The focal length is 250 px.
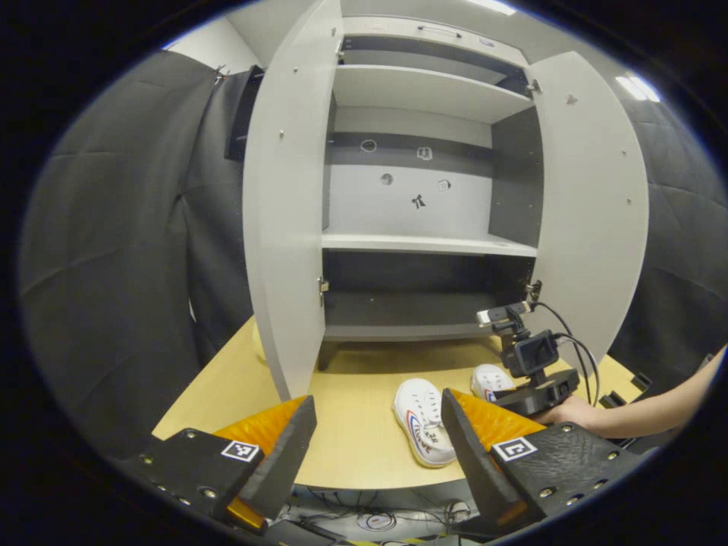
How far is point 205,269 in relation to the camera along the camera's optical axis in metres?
0.67

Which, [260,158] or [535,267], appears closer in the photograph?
[260,158]

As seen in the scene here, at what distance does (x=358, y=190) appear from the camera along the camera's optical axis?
1.999 feet

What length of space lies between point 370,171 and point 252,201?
0.50 meters

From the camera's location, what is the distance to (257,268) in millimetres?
193

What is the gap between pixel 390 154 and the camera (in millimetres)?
580

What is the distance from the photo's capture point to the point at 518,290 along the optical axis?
0.51 metres

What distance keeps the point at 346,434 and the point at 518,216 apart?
66.7cm

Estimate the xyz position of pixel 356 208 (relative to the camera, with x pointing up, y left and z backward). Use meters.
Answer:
(0.196, 0.020, -0.625)

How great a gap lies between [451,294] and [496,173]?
0.44 meters

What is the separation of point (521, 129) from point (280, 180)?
61.5 cm

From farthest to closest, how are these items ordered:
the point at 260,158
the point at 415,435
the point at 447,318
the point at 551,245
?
the point at 447,318
the point at 551,245
the point at 415,435
the point at 260,158

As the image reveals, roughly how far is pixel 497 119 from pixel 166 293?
1270 millimetres

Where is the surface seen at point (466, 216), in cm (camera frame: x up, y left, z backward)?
(18.9, -30.0, -64.6)

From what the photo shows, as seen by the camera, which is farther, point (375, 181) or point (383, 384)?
point (375, 181)

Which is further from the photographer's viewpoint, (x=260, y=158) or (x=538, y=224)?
(x=538, y=224)

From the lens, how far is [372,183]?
60.5 centimetres

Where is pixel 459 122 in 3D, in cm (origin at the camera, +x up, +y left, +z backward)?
(51.4, -28.0, -55.0)

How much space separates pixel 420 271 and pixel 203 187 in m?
0.74

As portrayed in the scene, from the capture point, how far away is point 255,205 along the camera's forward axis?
0.569 ft

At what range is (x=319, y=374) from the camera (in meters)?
0.50

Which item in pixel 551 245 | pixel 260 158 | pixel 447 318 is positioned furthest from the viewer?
pixel 447 318

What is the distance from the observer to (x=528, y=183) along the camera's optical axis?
0.44 metres
